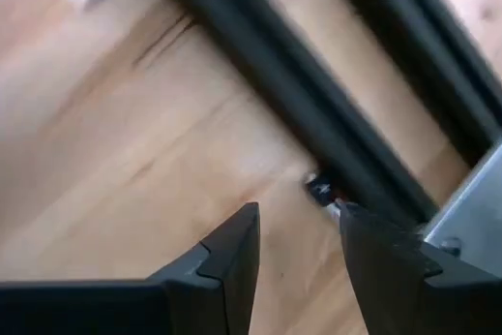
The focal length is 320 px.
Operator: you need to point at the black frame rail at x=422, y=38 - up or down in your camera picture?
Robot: Up
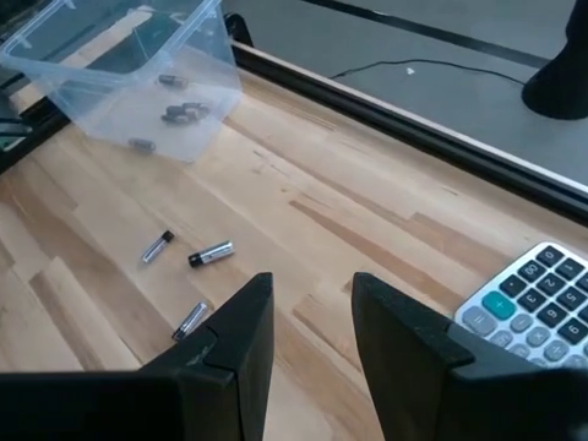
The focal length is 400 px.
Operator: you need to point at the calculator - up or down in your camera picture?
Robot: Down
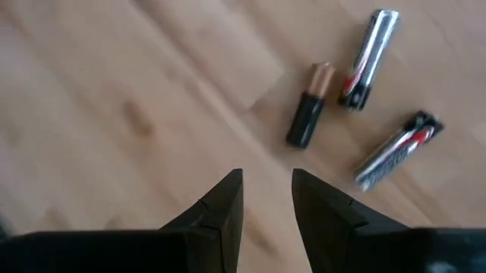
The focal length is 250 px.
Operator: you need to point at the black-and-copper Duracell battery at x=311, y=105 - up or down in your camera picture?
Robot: Up
